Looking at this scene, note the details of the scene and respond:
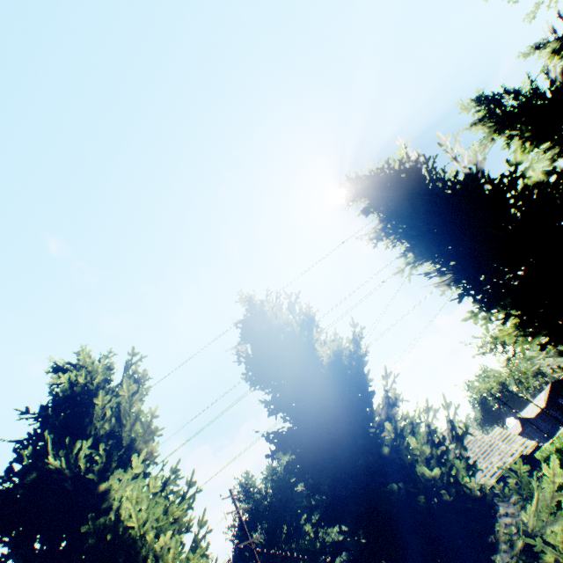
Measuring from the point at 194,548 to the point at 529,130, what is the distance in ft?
46.8

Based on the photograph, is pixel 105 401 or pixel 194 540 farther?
pixel 105 401

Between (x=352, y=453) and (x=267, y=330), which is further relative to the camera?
(x=267, y=330)

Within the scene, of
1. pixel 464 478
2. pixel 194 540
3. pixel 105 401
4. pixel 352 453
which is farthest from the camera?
pixel 105 401

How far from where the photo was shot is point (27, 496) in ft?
17.0

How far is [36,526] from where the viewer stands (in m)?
5.57

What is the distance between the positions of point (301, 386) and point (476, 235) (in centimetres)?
570

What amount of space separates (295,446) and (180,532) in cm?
403

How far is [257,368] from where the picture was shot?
20.4 ft

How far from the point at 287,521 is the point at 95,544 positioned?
233ft

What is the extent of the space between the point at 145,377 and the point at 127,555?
173 inches

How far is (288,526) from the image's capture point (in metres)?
58.7

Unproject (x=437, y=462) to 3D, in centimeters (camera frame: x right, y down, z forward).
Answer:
(213, 247, 384)

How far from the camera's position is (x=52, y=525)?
5391mm

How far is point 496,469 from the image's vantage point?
62.5ft

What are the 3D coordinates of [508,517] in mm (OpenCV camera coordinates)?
(3298, 3425, 4082)

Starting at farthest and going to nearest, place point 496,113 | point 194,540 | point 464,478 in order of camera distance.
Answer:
point 496,113 → point 194,540 → point 464,478

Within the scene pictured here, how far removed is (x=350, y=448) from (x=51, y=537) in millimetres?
5876

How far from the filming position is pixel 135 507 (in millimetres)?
4941

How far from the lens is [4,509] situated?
5605 millimetres

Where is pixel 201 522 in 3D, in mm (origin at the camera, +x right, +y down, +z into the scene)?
(-1781, 5402, 6297)

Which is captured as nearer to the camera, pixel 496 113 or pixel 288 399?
pixel 288 399

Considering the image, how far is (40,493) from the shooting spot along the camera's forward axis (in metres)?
5.29
